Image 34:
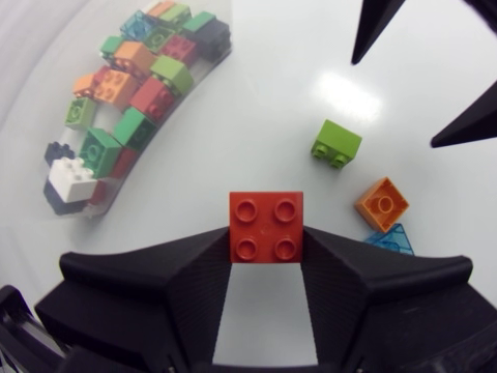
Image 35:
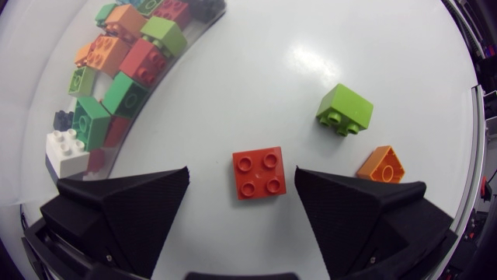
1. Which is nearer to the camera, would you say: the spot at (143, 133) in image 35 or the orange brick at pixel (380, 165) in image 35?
The orange brick at pixel (380, 165) in image 35.
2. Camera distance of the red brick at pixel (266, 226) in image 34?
Approximately 9.5cm.
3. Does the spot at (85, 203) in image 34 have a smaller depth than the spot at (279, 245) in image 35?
Nope.
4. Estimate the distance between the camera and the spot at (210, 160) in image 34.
Approximately 20.1cm.
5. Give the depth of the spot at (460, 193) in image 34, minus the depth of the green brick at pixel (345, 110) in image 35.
7.0cm.
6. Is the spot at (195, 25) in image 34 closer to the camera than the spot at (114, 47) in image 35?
Nope.
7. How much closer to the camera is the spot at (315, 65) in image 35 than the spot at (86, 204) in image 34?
3.3cm.
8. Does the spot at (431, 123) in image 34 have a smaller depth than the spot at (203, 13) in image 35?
Nope.
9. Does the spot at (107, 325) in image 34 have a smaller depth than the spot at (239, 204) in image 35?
Yep.
